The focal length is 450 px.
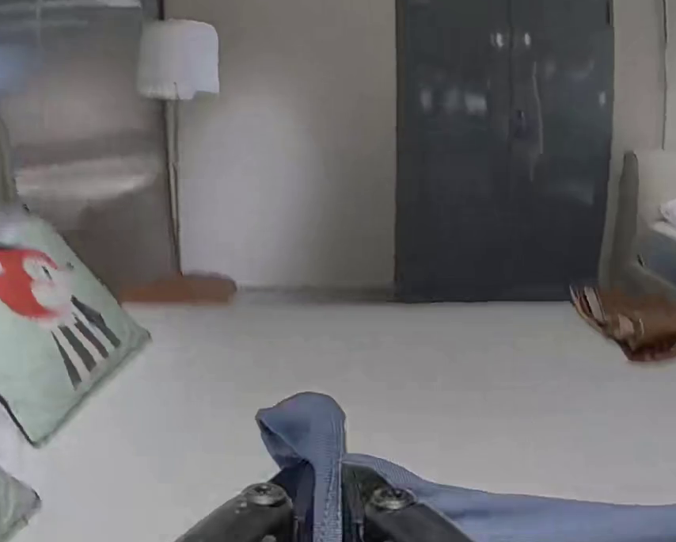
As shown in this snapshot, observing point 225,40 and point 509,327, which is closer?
point 509,327

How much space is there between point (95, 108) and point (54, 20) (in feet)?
1.531

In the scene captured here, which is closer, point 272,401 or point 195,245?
point 272,401

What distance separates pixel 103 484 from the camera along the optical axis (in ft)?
1.786

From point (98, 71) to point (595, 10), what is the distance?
9.568 ft

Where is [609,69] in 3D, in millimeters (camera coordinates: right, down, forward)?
(1770, -1326, 2418)

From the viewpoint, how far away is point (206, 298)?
5.169 feet

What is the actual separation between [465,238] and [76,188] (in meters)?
2.219

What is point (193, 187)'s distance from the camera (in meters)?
2.658

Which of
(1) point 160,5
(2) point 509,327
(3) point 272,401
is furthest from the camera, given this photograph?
(1) point 160,5

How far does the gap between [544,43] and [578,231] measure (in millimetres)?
1258

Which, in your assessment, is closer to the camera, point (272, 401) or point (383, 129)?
point (272, 401)

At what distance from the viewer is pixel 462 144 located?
8.564ft

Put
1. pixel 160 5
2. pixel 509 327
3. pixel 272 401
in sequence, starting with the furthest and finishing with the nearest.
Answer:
pixel 160 5 → pixel 509 327 → pixel 272 401

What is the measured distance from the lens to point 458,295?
291.1cm

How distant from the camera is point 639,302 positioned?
100.8cm

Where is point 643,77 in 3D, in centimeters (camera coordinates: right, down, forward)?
(206.7, -132.0, 241.5)

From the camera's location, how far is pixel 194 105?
8.262 ft

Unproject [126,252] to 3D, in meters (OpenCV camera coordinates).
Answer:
(-1.038, -0.094, 2.056)

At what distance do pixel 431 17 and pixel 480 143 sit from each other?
2.699 feet

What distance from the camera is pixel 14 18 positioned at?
1.117 m

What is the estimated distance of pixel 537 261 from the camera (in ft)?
9.282

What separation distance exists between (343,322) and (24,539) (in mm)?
824
